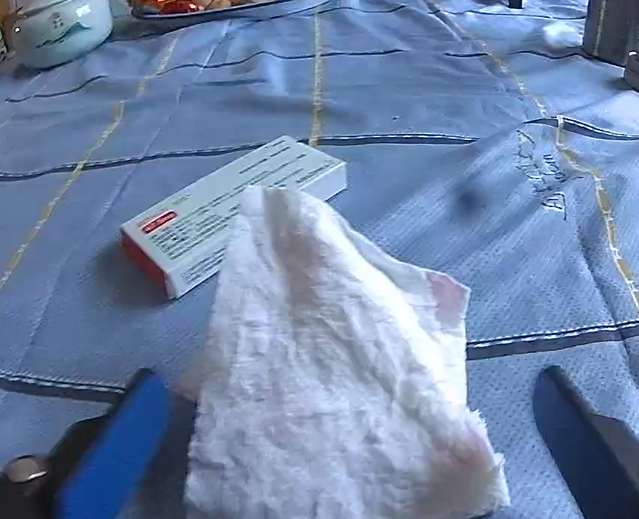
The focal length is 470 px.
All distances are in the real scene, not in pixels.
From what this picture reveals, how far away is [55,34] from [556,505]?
0.60m

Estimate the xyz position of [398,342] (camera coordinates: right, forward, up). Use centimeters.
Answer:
(2.1, 12.1, -2.2)

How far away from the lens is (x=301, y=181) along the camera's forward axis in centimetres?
21.1

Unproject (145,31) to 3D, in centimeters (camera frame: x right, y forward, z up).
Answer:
(-22.2, 50.2, 28.2)

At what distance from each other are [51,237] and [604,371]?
0.27 meters

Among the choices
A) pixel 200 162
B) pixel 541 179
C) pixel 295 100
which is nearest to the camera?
pixel 541 179

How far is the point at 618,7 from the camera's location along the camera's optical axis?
32.7 cm

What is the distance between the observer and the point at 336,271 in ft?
0.42

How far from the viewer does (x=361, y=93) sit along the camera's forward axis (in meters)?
0.31

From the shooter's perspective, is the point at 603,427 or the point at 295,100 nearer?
the point at 603,427

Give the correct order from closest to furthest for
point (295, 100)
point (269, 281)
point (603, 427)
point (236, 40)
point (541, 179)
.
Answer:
point (603, 427), point (269, 281), point (541, 179), point (295, 100), point (236, 40)

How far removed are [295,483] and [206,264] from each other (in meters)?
0.10

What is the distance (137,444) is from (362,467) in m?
0.05

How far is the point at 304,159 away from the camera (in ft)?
0.74

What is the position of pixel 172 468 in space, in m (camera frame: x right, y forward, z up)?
(-0.045, 0.126, -0.063)

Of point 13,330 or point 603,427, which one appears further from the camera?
point 13,330

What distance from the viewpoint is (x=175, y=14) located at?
0.48 metres

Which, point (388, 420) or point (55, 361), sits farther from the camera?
point (55, 361)

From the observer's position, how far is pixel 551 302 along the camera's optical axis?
0.17 metres

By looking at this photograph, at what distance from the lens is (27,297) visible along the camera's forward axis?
19.1 cm

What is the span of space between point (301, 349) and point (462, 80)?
0.28 metres

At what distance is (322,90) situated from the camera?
0.32m

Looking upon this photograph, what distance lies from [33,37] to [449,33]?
18.72 inches
